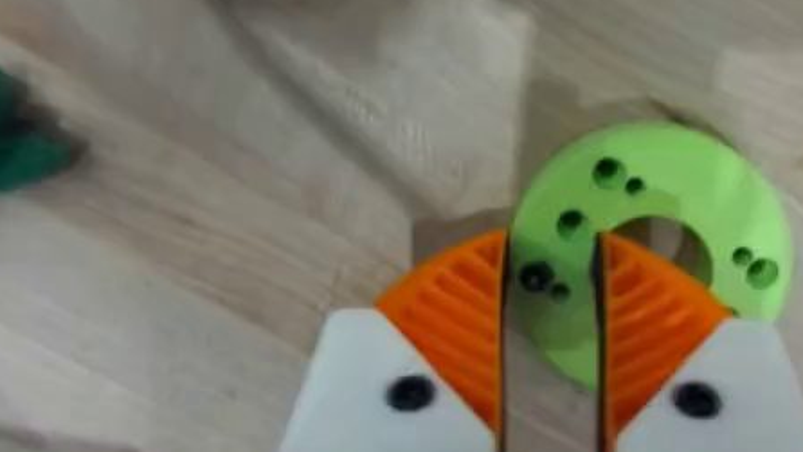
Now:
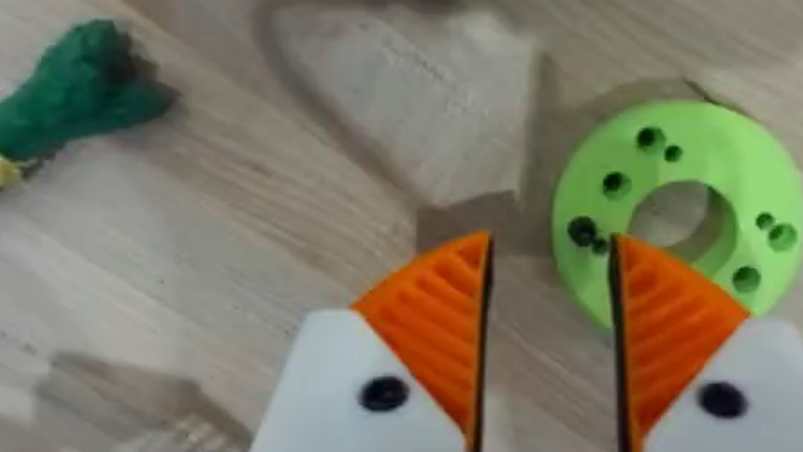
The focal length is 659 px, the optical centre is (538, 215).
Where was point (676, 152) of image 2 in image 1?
[639, 184]
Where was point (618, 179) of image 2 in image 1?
[575, 217]
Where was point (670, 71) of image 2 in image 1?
[632, 90]
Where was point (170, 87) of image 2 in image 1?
[75, 136]
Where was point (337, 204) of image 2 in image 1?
[272, 254]
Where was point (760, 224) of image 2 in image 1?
[737, 260]
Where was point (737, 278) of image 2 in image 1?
hidden
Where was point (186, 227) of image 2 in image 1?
[109, 287]
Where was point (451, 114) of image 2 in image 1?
[390, 151]
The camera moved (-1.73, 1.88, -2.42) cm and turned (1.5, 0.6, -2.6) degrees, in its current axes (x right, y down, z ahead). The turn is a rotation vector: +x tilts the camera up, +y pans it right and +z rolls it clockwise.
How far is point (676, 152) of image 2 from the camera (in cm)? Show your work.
In image 1: (639, 184)
Lens distortion: small
With the camera's turn undone = (639, 184) rotated by (-1.5, -0.6, 2.6) degrees = (633, 206)
Shift in y = 206 - 152 = 54 px
Pixels from centre = 206 - 215 = -9 px
Depth = (focal length · move down - pixels from centre · move ahead) / shift = (659 · 1.88 - (-9) · (-2.42)) / 54 = (1238.92 - 21.78) / 54 = 1217.14 / 54 = 22.5 cm
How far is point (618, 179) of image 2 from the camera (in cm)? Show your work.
In image 1: (575, 217)
Lens distortion: small
With the camera's turn undone = (575, 217) rotated by (-1.5, -0.6, 2.6) degrees = (568, 236)
Shift in y = 236 - 179 = 57 px
Pixels from centre = 236 - 215 = 21 px
Depth = (focal length · move down - pixels from centre · move ahead) / shift = (659 · 1.88 - 21 · (-2.42)) / 57 = (1238.92 - (-50.82)) / 57 = 1289.74 / 57 = 22.6 cm
